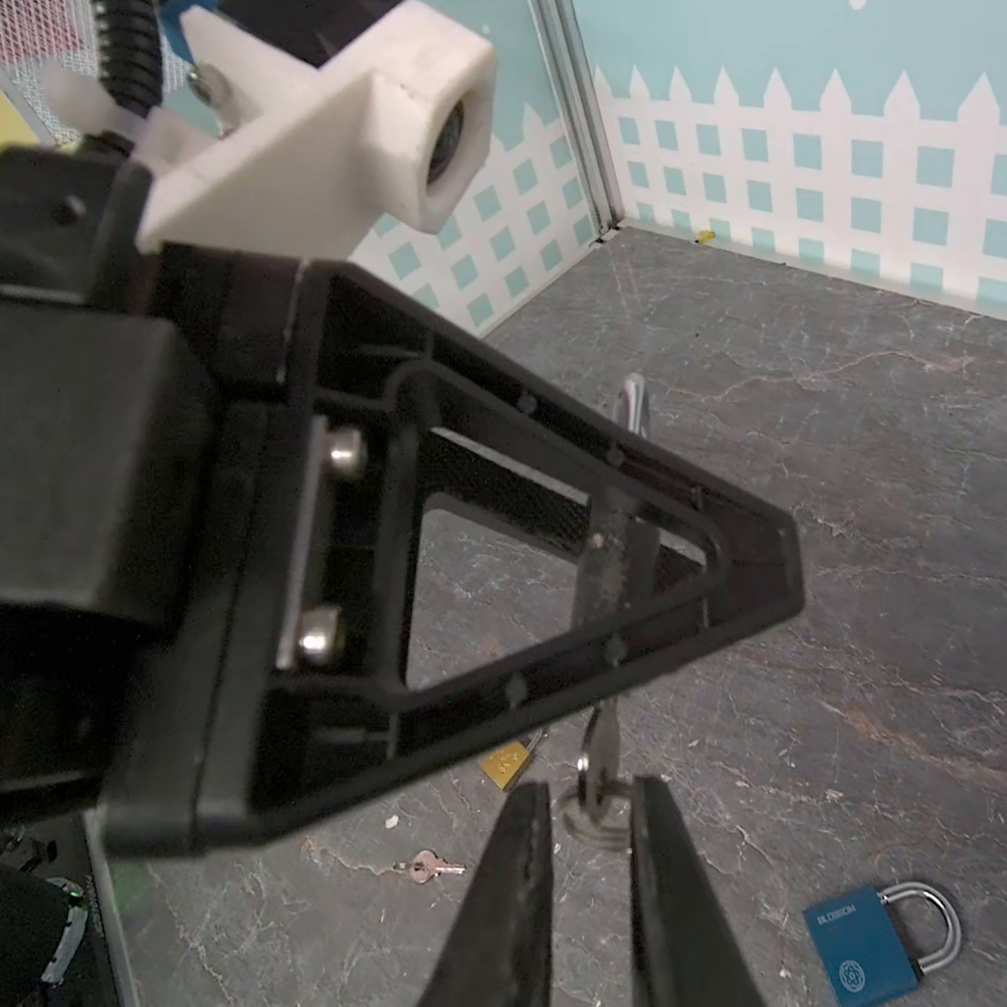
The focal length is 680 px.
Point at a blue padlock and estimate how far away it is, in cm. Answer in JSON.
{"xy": [872, 970], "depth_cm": 28.7}
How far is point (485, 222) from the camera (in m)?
0.794
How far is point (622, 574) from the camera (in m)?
0.104
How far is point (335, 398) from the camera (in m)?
0.083
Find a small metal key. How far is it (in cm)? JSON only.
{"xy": [423, 865], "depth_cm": 38.1}
